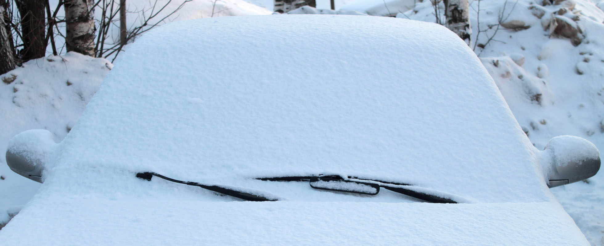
estimated 3D distance, the wiper arm seen at column 359, row 189 to the snow-capped side mirror seen at column 30, row 152 - 3.7 ft
d(the point at column 512, row 138, the mirror housing seen at column 571, row 160) - 0.7 ft
camera range to the snow-capped side mirror seen at column 30, row 152 - 7.3 ft
3D distance between the point at column 402, row 192 and the point at column 396, row 99 - 1.3 ft
camera range to the wiper arm seen at column 359, row 189 - 6.6 ft
the mirror housing seen at column 571, row 160 depth estimate - 7.2 ft
estimated depth of the point at column 455, row 137 - 7.1 ft
